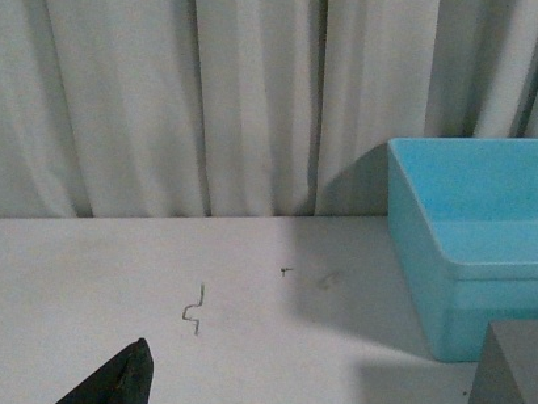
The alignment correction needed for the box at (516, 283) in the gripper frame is 14.1 cm right and 14.6 cm down.
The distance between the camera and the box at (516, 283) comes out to 37.2 cm.
